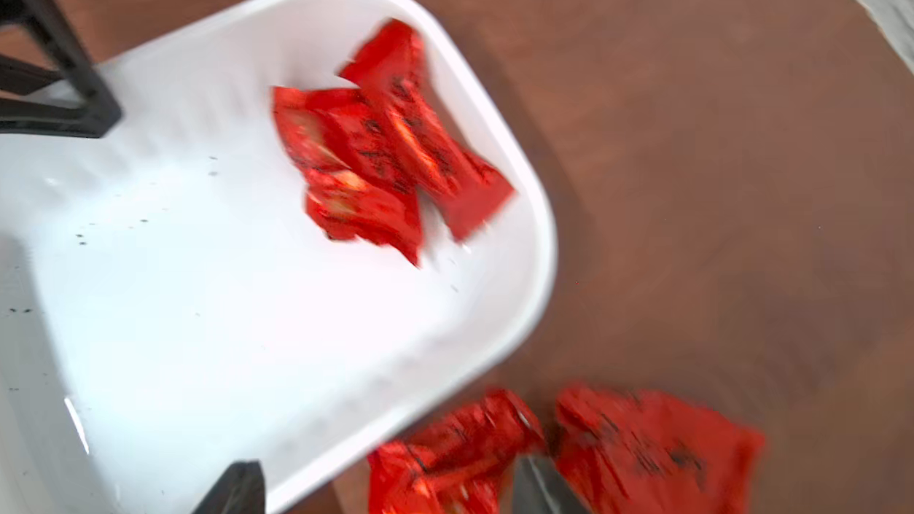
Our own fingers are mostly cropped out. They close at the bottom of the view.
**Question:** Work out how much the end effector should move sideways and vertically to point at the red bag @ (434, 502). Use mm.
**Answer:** 14 millimetres right, then 93 millimetres down

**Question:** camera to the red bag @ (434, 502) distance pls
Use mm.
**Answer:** 192 millimetres

